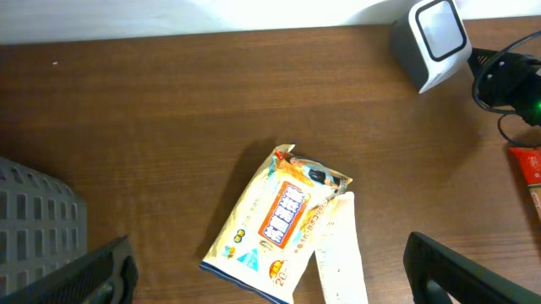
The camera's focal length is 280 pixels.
In this image, the grey basket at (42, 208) sits on the gripper's left.
The grey basket lies at roughly 0.30 m from the camera.
